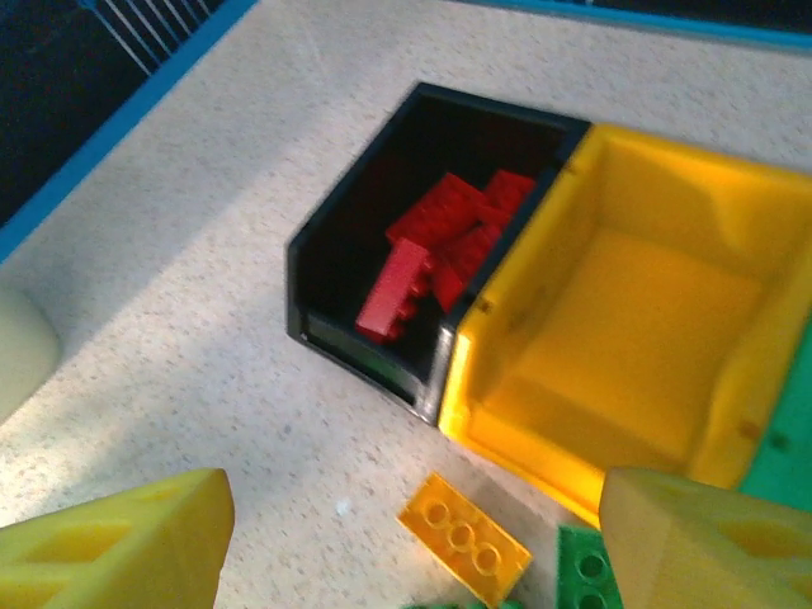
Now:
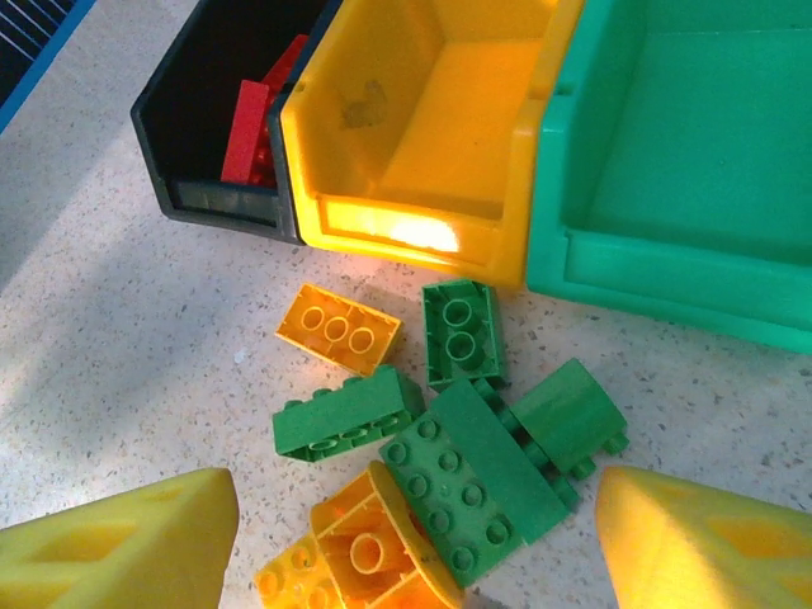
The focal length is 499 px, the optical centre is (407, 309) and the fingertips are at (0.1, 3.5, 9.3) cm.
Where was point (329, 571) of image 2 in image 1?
out of view
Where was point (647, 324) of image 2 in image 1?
out of view
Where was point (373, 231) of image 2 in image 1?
[522, 459]
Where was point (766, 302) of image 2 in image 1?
out of view
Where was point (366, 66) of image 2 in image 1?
[539, 277]
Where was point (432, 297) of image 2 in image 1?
[567, 540]
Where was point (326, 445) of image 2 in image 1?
out of view
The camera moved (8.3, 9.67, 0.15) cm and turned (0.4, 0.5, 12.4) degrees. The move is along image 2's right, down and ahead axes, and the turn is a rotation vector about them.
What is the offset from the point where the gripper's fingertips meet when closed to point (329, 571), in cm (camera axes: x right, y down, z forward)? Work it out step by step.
In image 1: out of view, so can't triangulate
Depth by eye ≈ 17.8 cm
Right of the camera ≈ -2.8 cm
Down from the camera ≈ 9.5 cm
From the fingertips = (right, down, depth) − fingertips = (-2.8, 9.5, 17.8) − (0.1, 3.5, 9.3) = (-2.9, 6.0, 8.5) cm
Would closing now pinch that exact spot? no
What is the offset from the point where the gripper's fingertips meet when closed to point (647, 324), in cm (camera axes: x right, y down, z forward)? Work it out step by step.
In image 1: out of view, so can't triangulate
Depth by eye ≈ 21.2 cm
Right of the camera = (x − centre x) × depth / focal length = (647 − 407) × 21.2 / 499 = 10.2 cm
Down from the camera = (y − centre y) × depth / focal length = (324 − 309) × 21.2 / 499 = 0.6 cm
From the fingertips = (right, down, depth) − fingertips = (10.2, 0.6, 21.2) − (0.1, 3.5, 9.3) = (10.1, -2.9, 11.9) cm
Would closing now pinch that exact spot? no
